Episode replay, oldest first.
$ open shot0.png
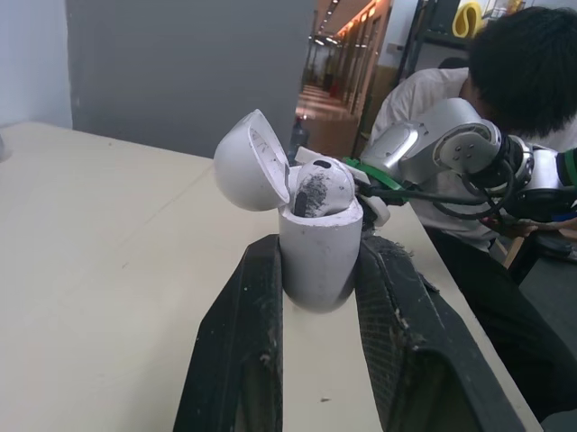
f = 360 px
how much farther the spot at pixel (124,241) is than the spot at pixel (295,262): 276 mm
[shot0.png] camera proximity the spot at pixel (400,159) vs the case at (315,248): the case at (315,248)
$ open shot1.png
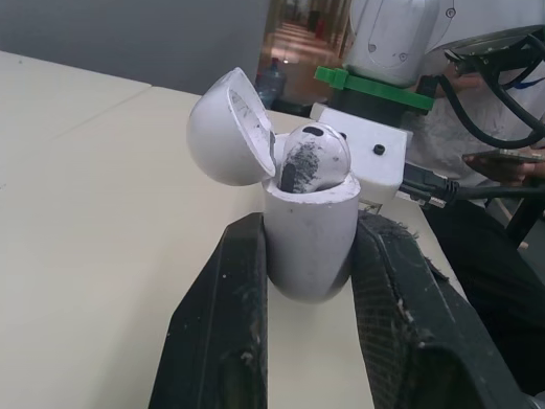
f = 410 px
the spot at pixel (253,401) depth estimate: 62 mm
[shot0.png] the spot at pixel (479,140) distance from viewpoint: 288 mm
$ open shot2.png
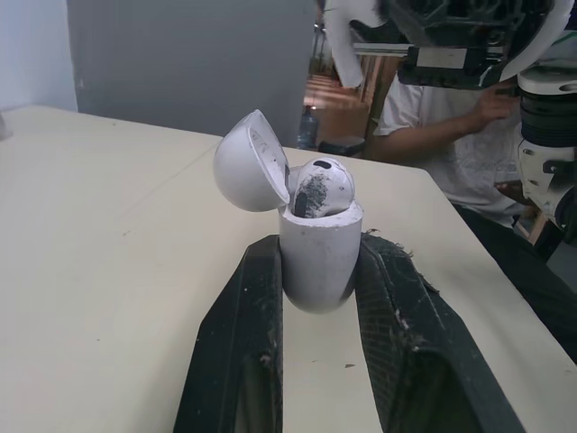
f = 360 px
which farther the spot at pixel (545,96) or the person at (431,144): the person at (431,144)
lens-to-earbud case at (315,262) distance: 80 mm
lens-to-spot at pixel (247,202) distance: 82 mm
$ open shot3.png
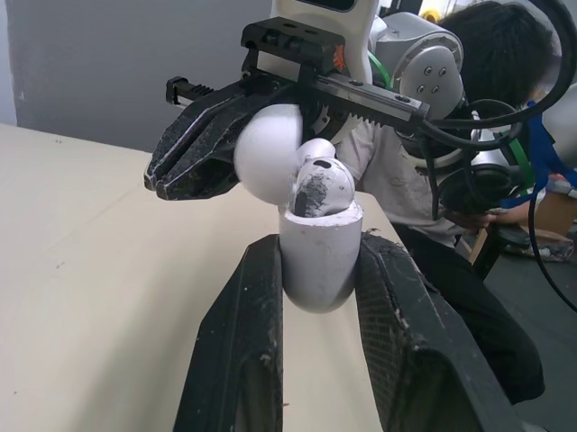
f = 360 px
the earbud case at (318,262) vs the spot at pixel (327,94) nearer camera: the earbud case at (318,262)
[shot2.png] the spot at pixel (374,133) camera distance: 958 mm
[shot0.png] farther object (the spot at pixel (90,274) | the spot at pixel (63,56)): the spot at pixel (63,56)
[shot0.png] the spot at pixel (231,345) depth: 60 mm
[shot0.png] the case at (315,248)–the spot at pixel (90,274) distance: 291 mm
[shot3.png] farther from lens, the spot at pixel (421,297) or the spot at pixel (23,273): the spot at pixel (23,273)
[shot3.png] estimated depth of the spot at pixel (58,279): 287 mm
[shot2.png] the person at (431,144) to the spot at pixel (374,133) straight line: 152 mm
